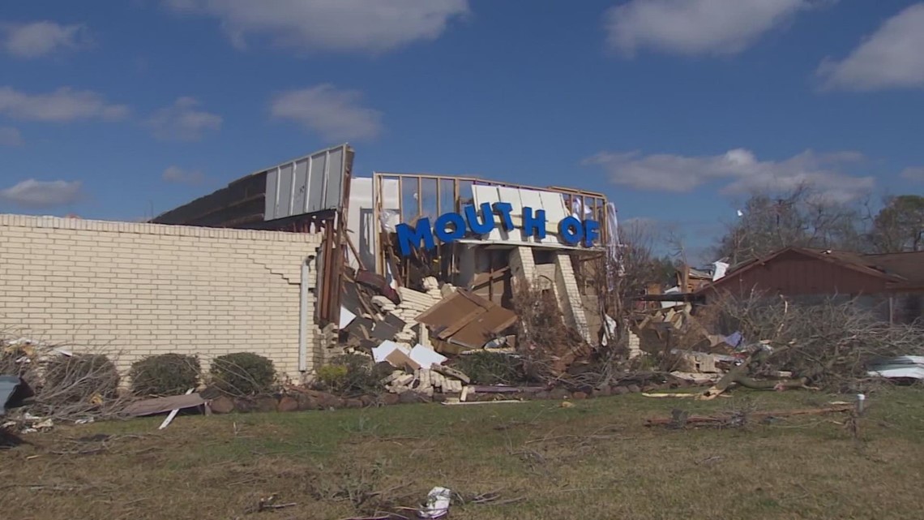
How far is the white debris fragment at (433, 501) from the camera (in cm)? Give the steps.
Opposite edges: (435, 486), (435, 519)
Real size: about 27.7 cm
Size in the image = 519 - 486 = 33 px
Focal length: about 840 px
Depth = focal length * real size / size in the image = 840 * 27.7 / 33 = 705.1 cm
